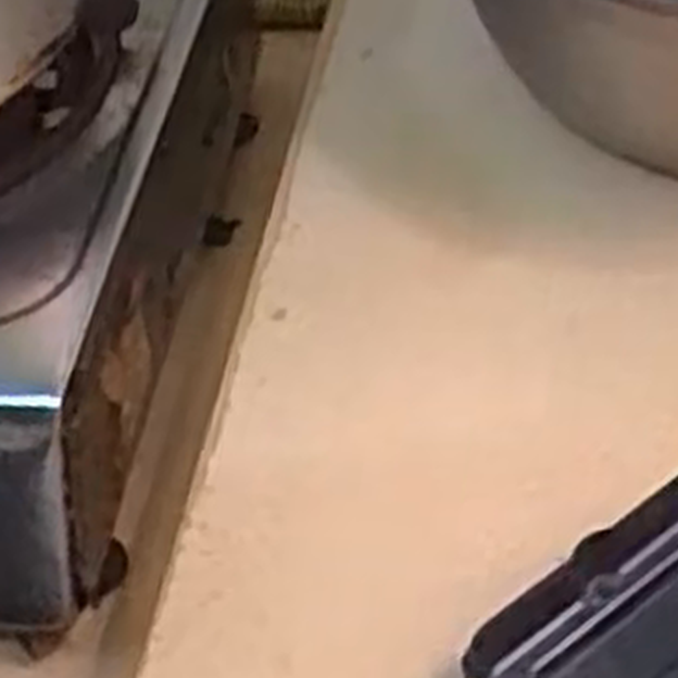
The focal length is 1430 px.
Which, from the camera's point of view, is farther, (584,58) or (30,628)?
(30,628)

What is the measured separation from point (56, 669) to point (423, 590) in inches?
7.88

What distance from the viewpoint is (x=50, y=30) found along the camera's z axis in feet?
1.913

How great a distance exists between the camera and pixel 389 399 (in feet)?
1.667

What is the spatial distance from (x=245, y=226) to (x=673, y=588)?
0.366 m

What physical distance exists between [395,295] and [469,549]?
12.1cm

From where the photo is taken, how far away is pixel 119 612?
0.595m

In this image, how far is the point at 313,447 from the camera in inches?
19.69

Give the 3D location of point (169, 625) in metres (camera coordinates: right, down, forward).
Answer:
(-0.052, 0.088, 0.452)

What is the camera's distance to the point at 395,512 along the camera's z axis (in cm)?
47.3

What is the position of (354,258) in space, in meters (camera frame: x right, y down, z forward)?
(0.006, -0.031, 0.554)

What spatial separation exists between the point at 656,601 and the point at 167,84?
1.115ft

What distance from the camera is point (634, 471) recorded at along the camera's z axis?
0.466 metres

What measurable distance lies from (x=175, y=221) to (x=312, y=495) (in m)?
0.192

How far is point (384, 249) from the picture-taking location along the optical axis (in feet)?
1.821

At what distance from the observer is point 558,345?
50.9 centimetres

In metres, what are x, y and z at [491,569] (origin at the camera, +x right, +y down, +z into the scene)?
(0.048, 0.073, 0.452)

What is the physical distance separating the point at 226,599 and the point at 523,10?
22.7 centimetres

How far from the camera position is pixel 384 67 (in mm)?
619
